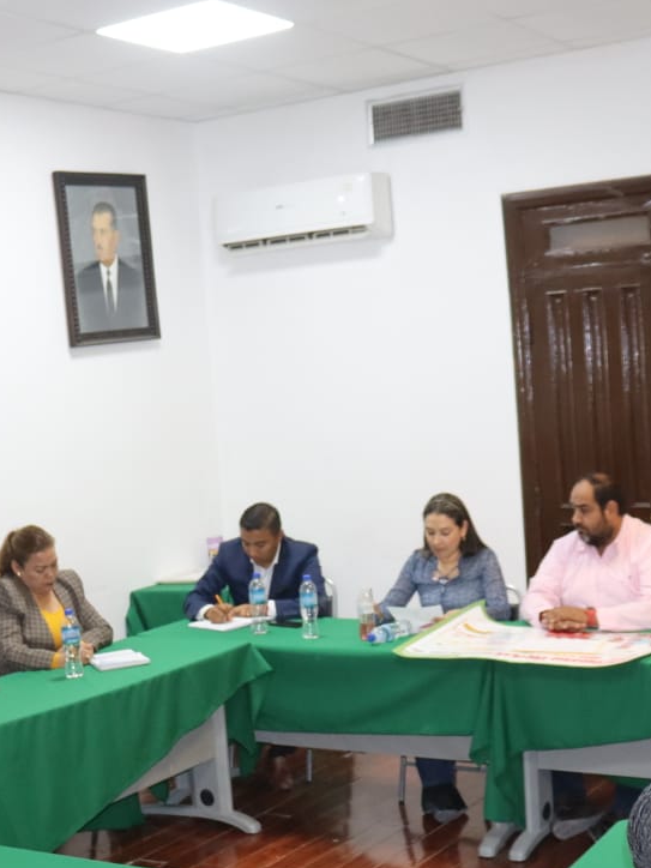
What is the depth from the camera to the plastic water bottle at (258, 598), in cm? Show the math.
Opposite edges: (259, 568), (258, 628)
Actual size parallel to the image plane ≈ 24.6 cm
Apparent size = √((259 − 258)² + (628 − 568)²) = 60 px
Focal length ≈ 1380 px
Distance = focal length × actual size / apparent size = 1380 × 24.6 / 60 = 565.8 cm
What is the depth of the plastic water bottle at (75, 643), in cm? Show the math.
Opposite edges: (69, 607), (76, 678)
Actual size parallel to the image plane ≈ 25.7 cm
Apparent size = √((76 − 69)² + (678 − 607)²) = 71 px
Distance = focal length × actual size / apparent size = 1380 × 25.7 / 71 = 499.5 cm
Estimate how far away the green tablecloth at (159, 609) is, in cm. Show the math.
Opposite edges: (127, 607), (193, 587)
Actual size parallel to the image plane ≈ 35.3 cm
Apparent size = √((193 − 127)² + (607 − 587)²) = 69 px
Distance = focal length × actual size / apparent size = 1380 × 35.3 / 69 = 706.0 cm
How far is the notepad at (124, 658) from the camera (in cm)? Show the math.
Opposite edges: (91, 665), (149, 658)
Actual size parallel to the image plane ≈ 21.4 cm
Apparent size = √((149 − 91)² + (665 − 658)²) = 58 px
Distance = focal length × actual size / apparent size = 1380 × 21.4 / 58 = 509.2 cm
